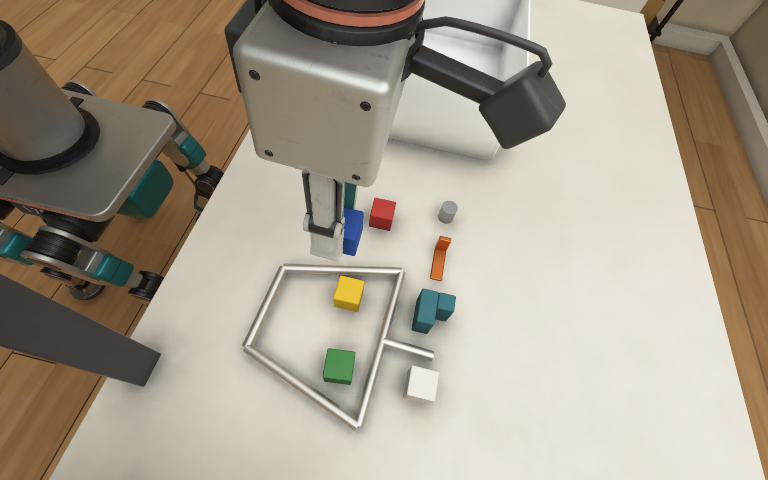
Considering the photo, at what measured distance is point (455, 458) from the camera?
37.0cm

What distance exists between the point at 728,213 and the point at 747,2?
4.555ft

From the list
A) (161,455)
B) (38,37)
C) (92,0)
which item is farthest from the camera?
(92,0)

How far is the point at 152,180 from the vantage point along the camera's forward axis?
85.8cm

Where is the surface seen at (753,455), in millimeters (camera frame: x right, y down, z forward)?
(403, 235, 397)

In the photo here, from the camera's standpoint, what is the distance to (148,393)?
0.37 m

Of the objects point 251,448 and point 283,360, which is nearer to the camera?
point 251,448

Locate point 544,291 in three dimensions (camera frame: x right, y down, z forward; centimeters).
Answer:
(20.8, 6.7, 47.2)

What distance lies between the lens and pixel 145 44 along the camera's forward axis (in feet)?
5.93

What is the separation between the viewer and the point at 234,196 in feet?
1.64

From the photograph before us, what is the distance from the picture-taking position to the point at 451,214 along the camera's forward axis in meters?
0.49

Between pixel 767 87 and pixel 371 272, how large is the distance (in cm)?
259.0

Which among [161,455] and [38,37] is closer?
[161,455]

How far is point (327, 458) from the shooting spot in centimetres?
36.0

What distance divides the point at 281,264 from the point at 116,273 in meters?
0.62

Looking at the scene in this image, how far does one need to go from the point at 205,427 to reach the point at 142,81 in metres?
1.86

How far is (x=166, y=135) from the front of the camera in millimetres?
840

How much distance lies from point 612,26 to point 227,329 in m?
0.98

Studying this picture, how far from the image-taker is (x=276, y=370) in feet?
1.26

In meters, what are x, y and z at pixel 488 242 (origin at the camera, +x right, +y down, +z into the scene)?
(0.144, 0.003, 0.501)

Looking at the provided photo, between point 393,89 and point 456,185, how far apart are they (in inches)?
16.80

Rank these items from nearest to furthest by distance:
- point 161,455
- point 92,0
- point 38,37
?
point 161,455, point 38,37, point 92,0

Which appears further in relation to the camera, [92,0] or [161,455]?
[92,0]
